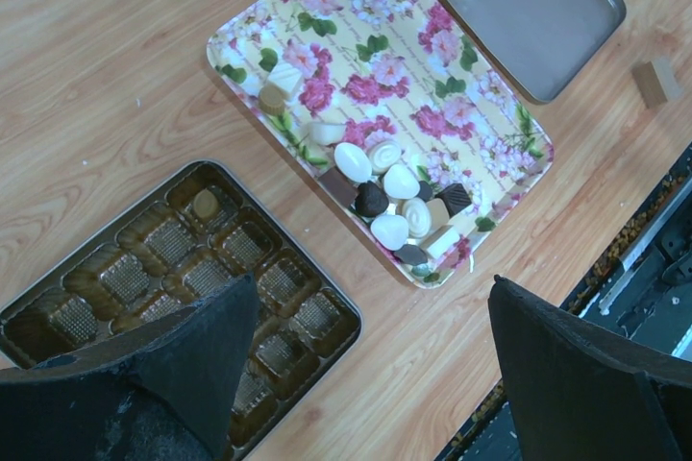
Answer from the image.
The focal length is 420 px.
The gripper should back off from the tin at pixel column 135, row 279; which way should it move sideways?
=> right
Relative to the tin at pixel column 135, row 279, is the chocolate at pixel column 371, row 200 up or down in the image?
=> up
The chocolate at pixel column 371, row 200 is the target. Which way does the tin at pixel column 135, row 279 have to move in the image to reach it, right or left?
=> right
